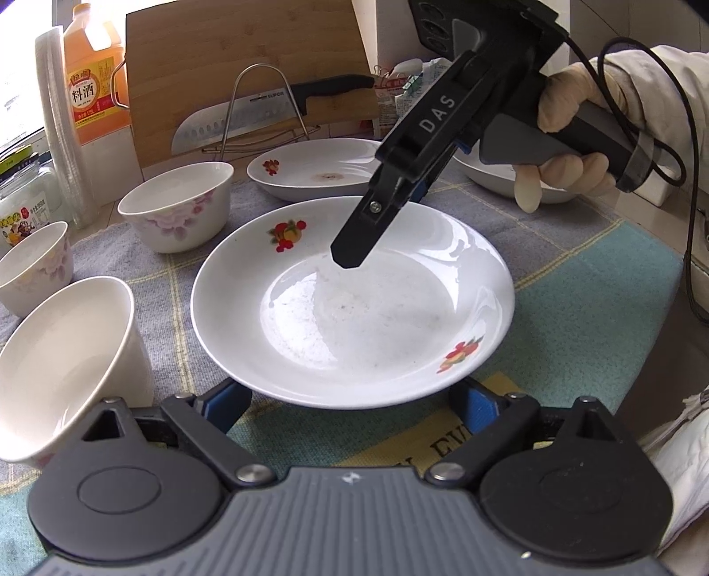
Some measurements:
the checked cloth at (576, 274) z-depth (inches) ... 8.7
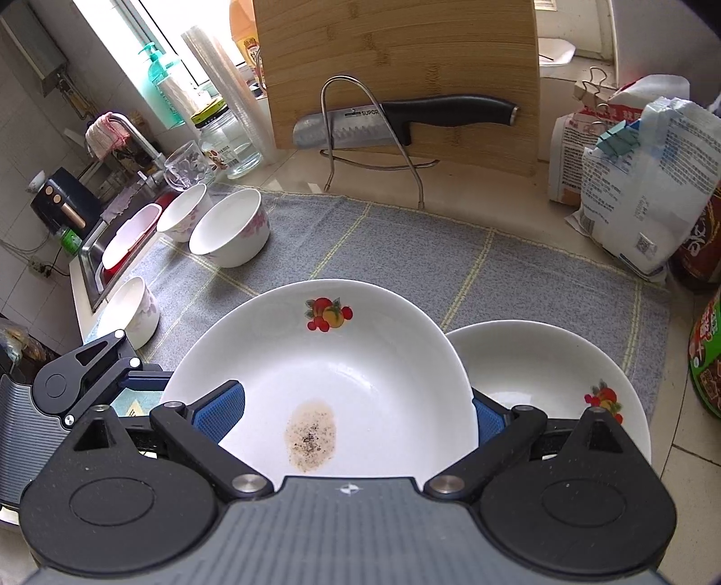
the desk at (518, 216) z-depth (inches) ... 11.1
